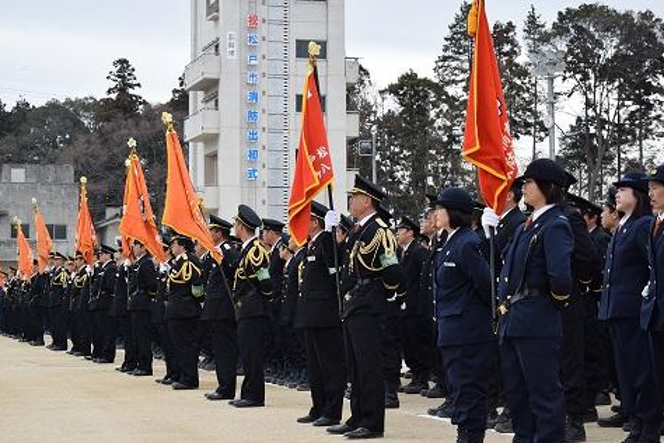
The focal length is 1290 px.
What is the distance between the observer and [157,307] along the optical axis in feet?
65.5

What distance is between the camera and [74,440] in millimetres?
11121

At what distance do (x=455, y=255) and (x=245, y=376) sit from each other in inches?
209

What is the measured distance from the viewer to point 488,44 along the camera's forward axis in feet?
36.2

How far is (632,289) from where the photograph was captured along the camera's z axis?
1018 cm

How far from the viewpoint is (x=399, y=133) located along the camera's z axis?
65756 mm

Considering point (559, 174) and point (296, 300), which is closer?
point (559, 174)

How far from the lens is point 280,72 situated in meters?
54.0

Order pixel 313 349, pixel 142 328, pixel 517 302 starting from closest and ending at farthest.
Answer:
pixel 517 302 < pixel 313 349 < pixel 142 328

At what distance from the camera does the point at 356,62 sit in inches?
2207

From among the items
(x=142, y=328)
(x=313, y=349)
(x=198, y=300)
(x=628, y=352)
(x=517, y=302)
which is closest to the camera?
(x=517, y=302)

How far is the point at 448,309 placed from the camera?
9.69 metres

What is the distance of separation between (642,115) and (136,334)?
39.9m

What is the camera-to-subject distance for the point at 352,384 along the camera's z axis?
1149cm

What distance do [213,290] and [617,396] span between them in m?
4.94

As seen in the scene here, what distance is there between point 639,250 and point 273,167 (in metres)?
45.0

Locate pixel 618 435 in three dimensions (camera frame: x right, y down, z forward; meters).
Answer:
(2.54, 1.90, 11.51)

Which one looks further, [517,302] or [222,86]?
[222,86]

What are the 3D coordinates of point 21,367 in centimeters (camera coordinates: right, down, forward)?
(-528, 249, 2179)

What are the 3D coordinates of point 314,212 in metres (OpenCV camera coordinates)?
(-0.18, -0.09, 12.98)

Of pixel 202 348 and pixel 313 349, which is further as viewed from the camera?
pixel 202 348

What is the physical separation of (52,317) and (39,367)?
8305 millimetres

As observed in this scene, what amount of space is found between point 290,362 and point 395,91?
161 feet
